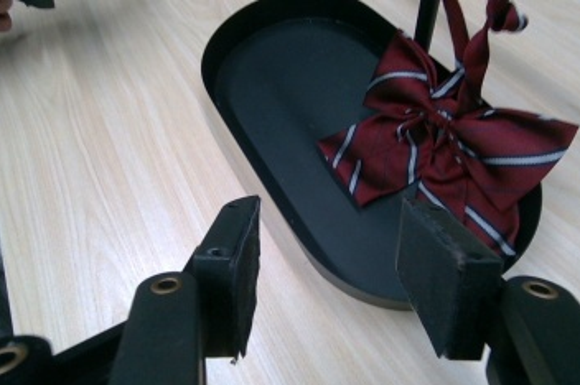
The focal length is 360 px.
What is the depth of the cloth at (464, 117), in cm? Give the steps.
Actual size ≈ 12.5 cm
Endpoints: (375, 73), (555, 163)
Size in the image = sqrt((555 - 375)^2 + (163 - 73)^2) = 201 px
Distance = focal length * actual size / size in the image = 360 * 12.5 / 201 = 22.4 cm
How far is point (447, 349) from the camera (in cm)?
7.5
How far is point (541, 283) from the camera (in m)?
0.068
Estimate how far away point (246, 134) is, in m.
0.291
